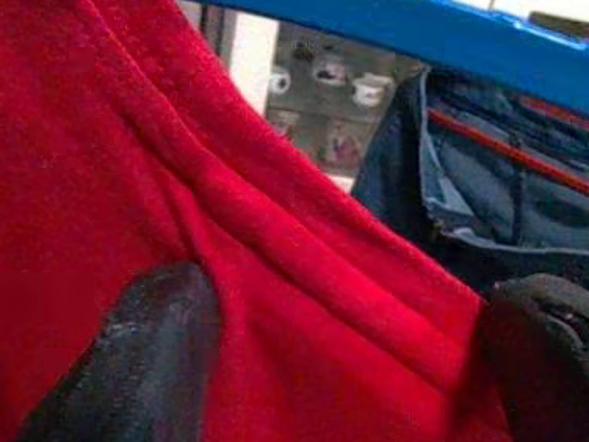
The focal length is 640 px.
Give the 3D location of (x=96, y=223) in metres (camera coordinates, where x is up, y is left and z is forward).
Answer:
(0.000, 0.031, 0.099)

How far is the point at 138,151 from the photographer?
96mm

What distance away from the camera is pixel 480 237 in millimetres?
574

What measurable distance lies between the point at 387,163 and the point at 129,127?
557 mm

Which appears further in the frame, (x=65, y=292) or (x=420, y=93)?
(x=420, y=93)

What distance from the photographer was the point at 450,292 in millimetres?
97

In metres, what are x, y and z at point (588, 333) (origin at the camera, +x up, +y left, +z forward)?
(-0.013, -0.035, 0.076)

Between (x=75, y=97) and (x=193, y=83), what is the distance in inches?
0.69

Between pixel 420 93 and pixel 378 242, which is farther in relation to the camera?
pixel 420 93

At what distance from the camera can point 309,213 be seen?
3.87 inches

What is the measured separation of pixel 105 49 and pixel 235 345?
1.86 inches

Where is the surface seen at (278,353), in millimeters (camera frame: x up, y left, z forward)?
(-21, 3, 99)

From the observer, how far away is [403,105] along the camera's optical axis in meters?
0.627

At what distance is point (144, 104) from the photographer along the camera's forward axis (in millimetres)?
93

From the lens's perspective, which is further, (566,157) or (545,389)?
(566,157)

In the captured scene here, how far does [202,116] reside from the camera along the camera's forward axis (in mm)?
95

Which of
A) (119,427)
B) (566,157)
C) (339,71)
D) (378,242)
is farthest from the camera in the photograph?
(339,71)

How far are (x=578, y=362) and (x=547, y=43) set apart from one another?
4.7cm

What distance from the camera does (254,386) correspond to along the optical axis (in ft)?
0.329

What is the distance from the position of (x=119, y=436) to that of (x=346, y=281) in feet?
0.150

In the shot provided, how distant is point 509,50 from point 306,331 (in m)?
0.053

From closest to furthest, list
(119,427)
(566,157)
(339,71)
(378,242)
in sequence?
(119,427), (378,242), (566,157), (339,71)

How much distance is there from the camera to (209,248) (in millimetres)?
97
